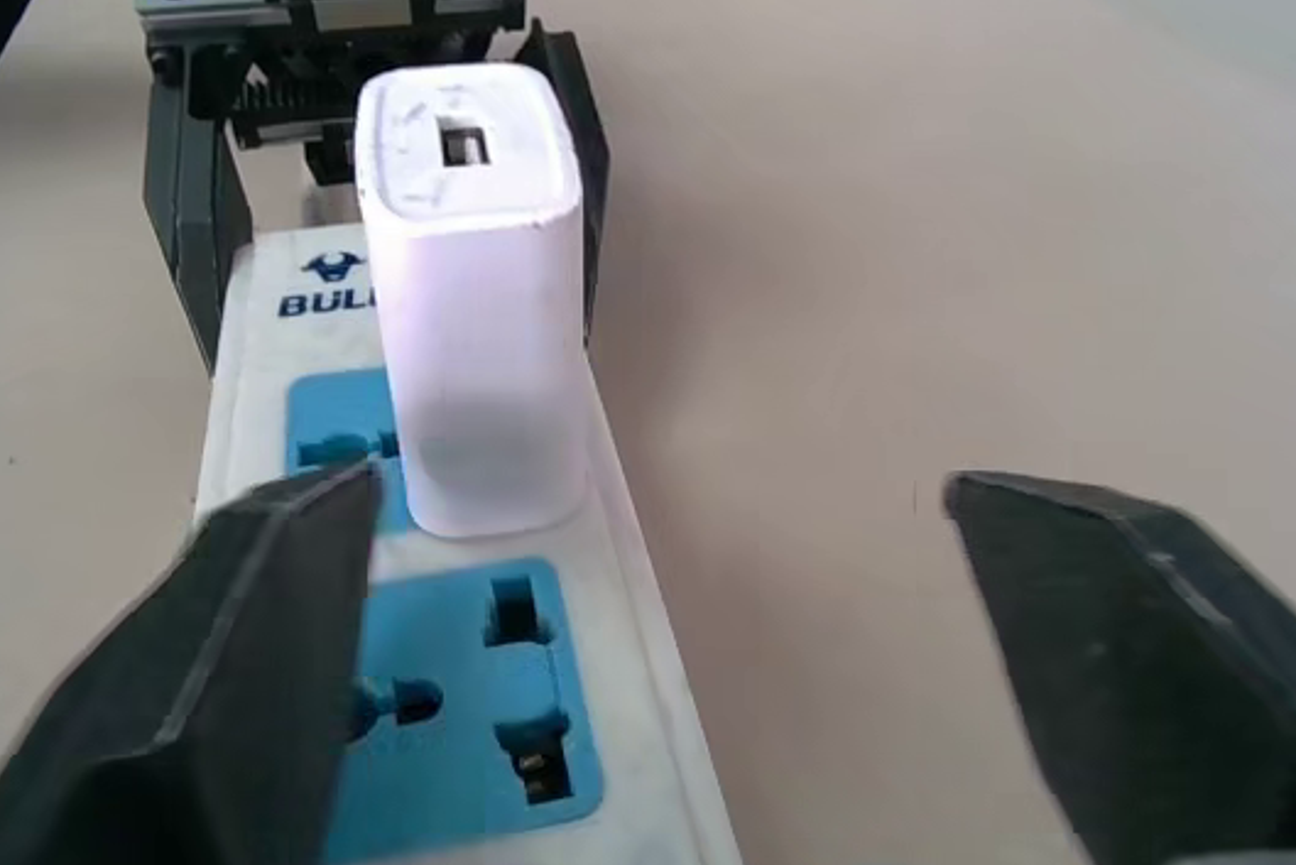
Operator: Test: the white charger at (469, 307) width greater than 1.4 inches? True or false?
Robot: False.
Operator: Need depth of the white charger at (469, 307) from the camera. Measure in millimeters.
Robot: Estimated at 110 millimeters.
